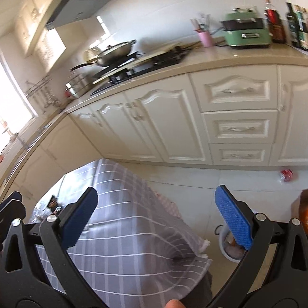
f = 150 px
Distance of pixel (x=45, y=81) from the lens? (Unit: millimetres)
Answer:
Roughly 1349 mm from the viewpoint.
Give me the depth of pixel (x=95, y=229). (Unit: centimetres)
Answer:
27.0 cm from the camera.
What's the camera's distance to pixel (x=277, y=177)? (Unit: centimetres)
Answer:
I'd estimate 74.0 cm.
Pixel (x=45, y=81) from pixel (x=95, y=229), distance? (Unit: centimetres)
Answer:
Around 201.6 cm, point to point.
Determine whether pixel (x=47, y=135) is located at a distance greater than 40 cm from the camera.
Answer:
yes
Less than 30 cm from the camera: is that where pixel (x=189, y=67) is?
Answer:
no
